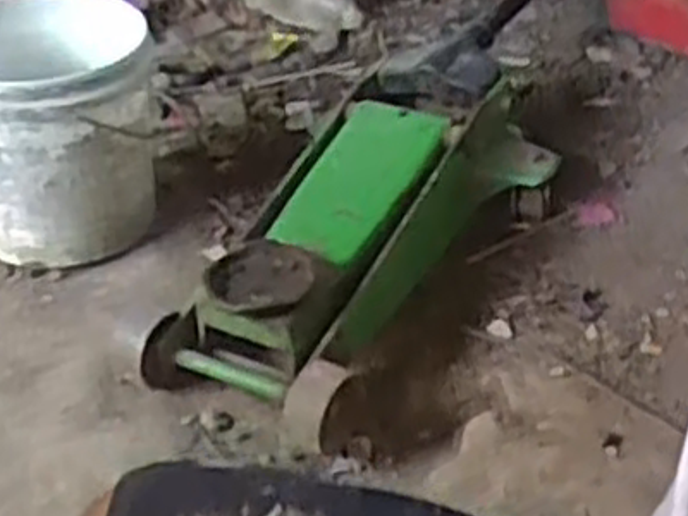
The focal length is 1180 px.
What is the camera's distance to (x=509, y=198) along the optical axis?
4.347ft

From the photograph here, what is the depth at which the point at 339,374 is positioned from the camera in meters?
1.16

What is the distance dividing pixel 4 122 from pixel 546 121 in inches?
24.35

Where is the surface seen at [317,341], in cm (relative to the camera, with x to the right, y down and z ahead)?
(-2.6, 8.2, 116.8)

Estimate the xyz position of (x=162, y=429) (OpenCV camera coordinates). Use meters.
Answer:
(-0.182, 0.172, 1.193)

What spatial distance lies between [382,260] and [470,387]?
0.522 feet

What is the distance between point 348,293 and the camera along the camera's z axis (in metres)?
1.20

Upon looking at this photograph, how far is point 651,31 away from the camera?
1.48 m

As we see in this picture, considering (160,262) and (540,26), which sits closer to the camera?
(160,262)

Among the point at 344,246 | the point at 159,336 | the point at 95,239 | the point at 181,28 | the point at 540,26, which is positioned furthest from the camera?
the point at 181,28

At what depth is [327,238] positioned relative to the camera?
51.15 inches

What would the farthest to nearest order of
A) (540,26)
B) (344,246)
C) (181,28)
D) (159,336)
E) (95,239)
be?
(181,28) > (540,26) > (95,239) > (344,246) > (159,336)

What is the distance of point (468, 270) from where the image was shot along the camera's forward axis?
1.28m

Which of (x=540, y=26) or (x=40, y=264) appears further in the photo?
(x=540, y=26)

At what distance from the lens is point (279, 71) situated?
169.0 cm

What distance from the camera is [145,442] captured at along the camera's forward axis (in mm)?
1207

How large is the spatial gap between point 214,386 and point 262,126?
1.708ft

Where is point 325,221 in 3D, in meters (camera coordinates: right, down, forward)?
(-0.020, -0.041, 1.301)

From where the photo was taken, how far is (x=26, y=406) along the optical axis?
125.1 centimetres

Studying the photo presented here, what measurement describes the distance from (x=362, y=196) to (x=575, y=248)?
246 mm

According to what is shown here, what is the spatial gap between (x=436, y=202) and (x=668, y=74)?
15.51 inches

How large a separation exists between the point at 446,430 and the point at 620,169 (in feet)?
1.42

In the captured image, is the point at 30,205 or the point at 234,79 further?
the point at 234,79
